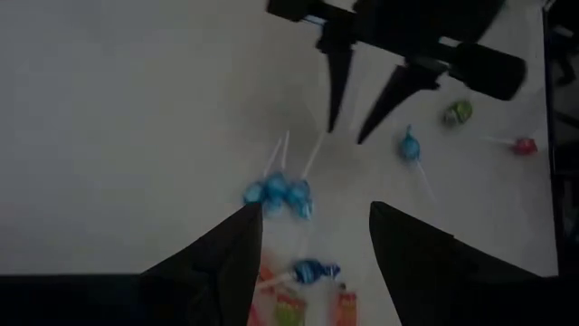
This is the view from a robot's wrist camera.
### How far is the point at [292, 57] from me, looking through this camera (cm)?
33.5 cm

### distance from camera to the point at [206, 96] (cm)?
29.3 cm

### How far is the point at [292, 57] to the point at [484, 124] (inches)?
10.3 in

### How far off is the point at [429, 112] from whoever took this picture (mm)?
360 mm

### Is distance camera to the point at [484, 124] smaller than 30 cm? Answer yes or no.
no

